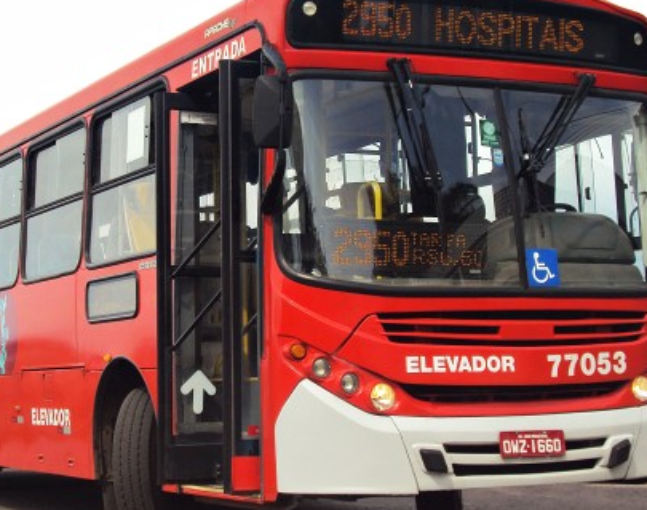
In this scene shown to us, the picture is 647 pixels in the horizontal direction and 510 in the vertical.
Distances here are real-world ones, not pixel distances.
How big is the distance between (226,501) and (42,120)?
14.9 ft

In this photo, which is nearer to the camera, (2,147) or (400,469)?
(400,469)

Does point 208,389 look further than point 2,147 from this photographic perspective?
No

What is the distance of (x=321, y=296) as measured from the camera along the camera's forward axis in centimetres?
790

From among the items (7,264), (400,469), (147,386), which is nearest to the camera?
(400,469)

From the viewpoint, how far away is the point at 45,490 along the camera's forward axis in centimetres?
1527

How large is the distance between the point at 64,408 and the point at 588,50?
4723 millimetres

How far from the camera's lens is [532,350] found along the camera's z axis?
811 cm

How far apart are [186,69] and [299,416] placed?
2.65m

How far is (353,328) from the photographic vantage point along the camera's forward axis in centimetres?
786

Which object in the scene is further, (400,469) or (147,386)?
(147,386)

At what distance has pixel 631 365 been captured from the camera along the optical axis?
8.48m

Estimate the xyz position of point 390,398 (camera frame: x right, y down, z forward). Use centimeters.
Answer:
(37, 79, 782)

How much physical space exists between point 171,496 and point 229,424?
4.56 feet

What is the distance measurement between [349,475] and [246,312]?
1294mm

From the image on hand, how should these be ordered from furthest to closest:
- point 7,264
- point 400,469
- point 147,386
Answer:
point 7,264
point 147,386
point 400,469

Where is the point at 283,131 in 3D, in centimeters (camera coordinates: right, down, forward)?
(-22, -68, 788)

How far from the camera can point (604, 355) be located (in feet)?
27.4

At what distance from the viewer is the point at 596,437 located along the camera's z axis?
8227mm

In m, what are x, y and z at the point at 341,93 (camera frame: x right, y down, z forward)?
(0.10, -0.93, 8.19)

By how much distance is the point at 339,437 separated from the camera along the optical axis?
777 centimetres

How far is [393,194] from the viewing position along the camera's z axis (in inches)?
319

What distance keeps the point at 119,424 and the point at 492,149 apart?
3.17m
